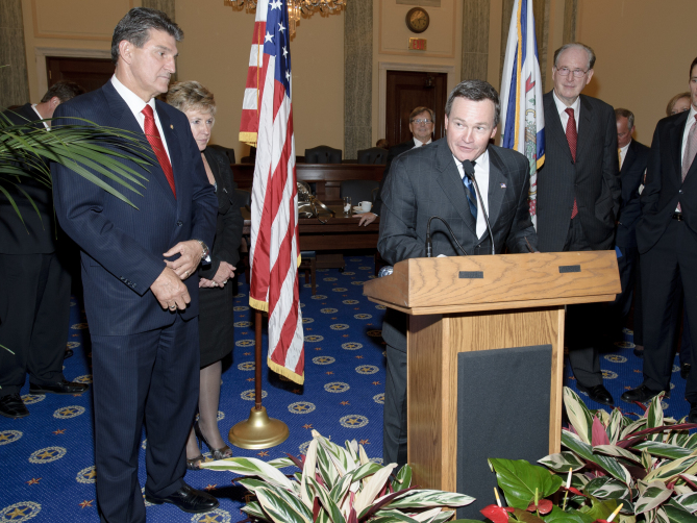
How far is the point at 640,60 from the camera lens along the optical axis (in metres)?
8.65

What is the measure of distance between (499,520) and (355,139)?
10.4 m

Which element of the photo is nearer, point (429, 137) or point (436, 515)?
point (436, 515)

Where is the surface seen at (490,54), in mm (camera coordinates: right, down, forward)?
(2881, -4195, 11496)

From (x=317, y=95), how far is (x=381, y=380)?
843cm

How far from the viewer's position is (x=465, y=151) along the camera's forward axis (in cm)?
182

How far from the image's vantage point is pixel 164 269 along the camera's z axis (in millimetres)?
1854

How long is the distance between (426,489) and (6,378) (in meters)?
2.80

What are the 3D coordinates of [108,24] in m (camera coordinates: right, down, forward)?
(-4.12, -4.10, 10.19)

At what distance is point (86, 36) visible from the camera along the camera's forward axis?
10143mm

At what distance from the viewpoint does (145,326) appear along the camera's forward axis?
1918mm

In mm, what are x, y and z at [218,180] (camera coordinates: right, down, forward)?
(-559, -350, 2534)

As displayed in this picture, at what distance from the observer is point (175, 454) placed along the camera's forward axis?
229cm

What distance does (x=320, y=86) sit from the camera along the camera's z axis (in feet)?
36.4

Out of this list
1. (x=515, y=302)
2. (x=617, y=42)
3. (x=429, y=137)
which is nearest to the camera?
(x=515, y=302)

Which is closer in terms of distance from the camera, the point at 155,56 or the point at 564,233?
the point at 155,56

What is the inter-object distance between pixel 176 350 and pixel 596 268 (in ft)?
4.72

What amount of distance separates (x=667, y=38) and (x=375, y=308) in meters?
6.38

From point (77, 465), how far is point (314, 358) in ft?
5.48

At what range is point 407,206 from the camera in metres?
1.93

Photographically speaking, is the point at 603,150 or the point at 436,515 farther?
the point at 603,150

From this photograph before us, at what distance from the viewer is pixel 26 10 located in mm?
9931

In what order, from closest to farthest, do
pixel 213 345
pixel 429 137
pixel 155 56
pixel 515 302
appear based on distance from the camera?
pixel 515 302, pixel 155 56, pixel 213 345, pixel 429 137
